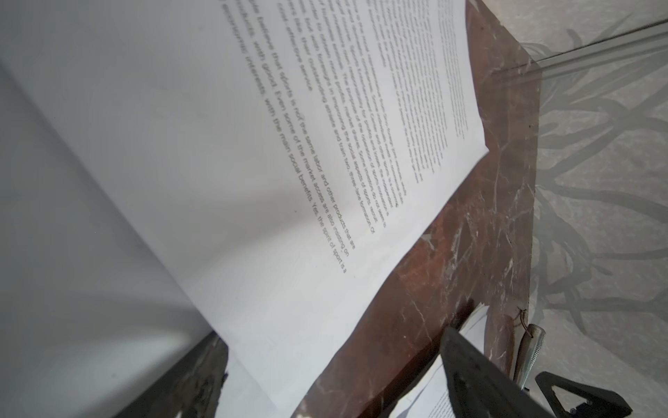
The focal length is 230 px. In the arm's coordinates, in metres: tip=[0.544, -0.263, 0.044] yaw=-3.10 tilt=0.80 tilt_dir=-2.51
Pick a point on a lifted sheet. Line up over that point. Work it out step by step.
Lifted sheet: at (253, 162)
Spot straight below the gripper: (292, 315)
Gap right in the picture: about -0.019 m
Gap up in the picture: about 0.069 m
Picture right, in the arm's axes = (cos(yaw), sin(yaw)) = (cos(-3.10), sin(-3.10)) = (-0.999, -0.042)
Picture up, in the arm's axes = (-sin(yaw), cos(yaw)) = (0.042, -0.999)
Move = gap right * picture right + gap up * picture up = -0.019 * (-0.999, -0.042) + 0.069 * (0.042, -0.999) = (0.022, -0.068) m
Goal = tip + move = (0.544, -0.263) + (0.022, -0.068) = (0.566, -0.331) m
Length of the move = sqrt(0.022^2 + (-0.068)^2) = 0.071 m
Lined up to begin with (within 0.02 m)? 0.071 >= 0.02, so no
